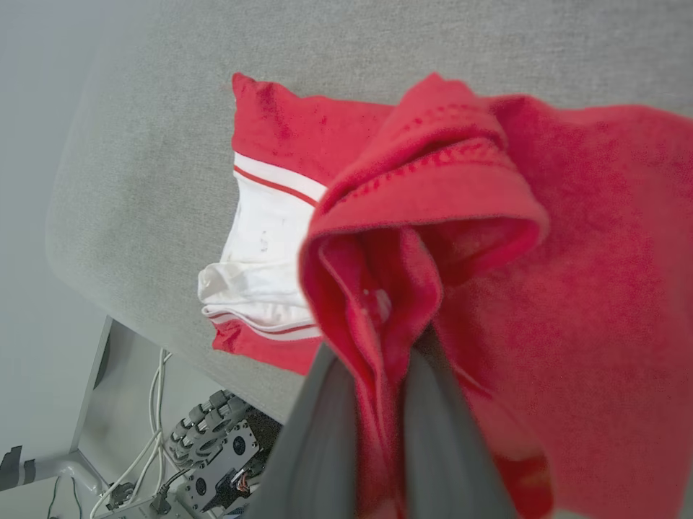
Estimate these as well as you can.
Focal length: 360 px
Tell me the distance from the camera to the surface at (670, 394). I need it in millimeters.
119 mm.
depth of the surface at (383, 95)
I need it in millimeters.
208 mm.
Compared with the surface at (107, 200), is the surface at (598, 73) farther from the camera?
No.
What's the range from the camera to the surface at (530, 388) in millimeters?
145 mm.
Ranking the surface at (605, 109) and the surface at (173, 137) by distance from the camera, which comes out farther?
The surface at (173, 137).
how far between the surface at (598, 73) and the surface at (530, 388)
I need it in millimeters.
144 mm.
